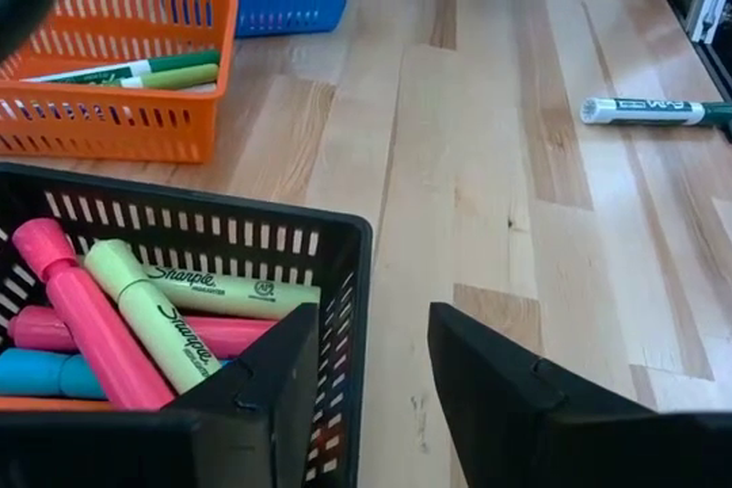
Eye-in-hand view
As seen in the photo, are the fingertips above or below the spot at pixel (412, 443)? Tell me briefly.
In the photo, the fingertips are above the spot at pixel (412, 443).
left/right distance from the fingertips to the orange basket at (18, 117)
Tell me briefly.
Maybe 7 inches left.
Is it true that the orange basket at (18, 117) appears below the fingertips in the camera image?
No.
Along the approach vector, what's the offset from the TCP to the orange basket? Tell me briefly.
Around 5 inches forward.
